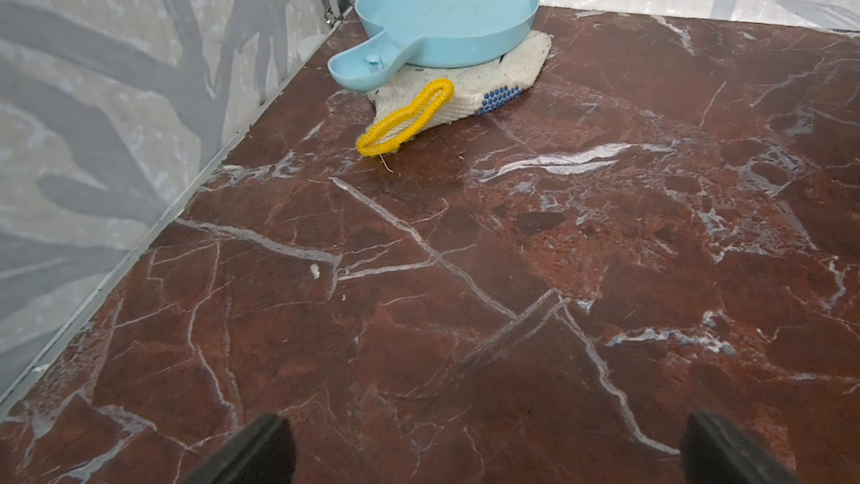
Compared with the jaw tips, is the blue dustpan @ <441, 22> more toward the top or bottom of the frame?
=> top
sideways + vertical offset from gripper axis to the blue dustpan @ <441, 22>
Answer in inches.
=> 1.5 in to the left and 2.2 in up
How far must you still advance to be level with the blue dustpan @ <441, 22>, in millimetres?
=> 312 mm
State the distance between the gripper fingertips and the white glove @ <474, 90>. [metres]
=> 0.234 m
